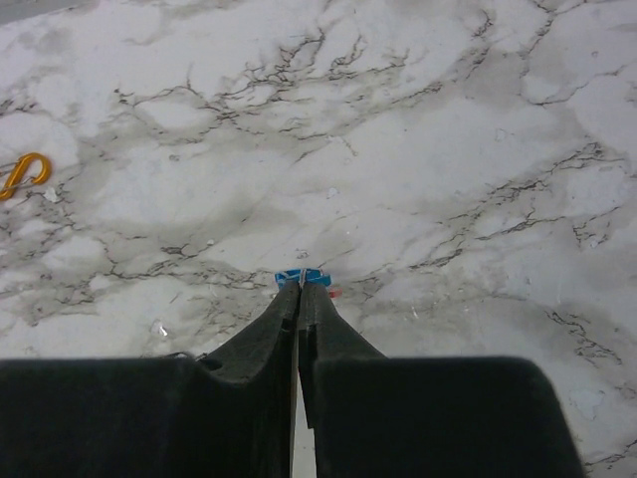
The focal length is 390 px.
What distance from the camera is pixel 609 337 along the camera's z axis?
199 mm

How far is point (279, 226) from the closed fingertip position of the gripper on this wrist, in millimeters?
92

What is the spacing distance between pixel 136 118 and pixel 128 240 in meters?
0.08

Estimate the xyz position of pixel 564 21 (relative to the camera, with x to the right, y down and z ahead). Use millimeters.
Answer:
(147, -132, 232)

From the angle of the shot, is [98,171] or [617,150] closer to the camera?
[617,150]

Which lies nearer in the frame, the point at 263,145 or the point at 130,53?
the point at 263,145

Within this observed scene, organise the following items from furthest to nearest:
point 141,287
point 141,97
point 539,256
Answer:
1. point 141,97
2. point 141,287
3. point 539,256

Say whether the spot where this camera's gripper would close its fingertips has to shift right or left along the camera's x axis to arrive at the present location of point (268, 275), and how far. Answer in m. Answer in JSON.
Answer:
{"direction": "left", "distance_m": 0.024}

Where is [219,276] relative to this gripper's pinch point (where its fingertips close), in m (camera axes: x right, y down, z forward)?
(-0.054, 0.003, 0.086)

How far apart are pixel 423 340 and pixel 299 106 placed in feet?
0.52

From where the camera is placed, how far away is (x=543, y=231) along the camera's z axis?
0.699 feet

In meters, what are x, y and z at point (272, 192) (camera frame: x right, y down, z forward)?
(-0.029, -0.029, 0.239)

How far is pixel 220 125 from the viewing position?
0.25 meters

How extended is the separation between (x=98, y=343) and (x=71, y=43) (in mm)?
217

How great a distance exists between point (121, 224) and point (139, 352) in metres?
0.08

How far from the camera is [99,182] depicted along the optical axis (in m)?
0.26

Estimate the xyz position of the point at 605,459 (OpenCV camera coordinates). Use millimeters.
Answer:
(140, 107, 190)

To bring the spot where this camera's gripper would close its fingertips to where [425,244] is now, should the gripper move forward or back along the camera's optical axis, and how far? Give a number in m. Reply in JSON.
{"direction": "forward", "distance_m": 0.072}

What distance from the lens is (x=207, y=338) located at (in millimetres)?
229

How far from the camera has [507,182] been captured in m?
0.22

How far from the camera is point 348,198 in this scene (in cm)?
23.2

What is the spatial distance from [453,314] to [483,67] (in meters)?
0.15

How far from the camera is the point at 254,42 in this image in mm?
261

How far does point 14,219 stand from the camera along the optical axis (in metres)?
0.26

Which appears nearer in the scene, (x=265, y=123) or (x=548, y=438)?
(x=548, y=438)

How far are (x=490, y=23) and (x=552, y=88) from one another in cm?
5.6

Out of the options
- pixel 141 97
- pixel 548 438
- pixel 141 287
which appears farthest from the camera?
pixel 141 97
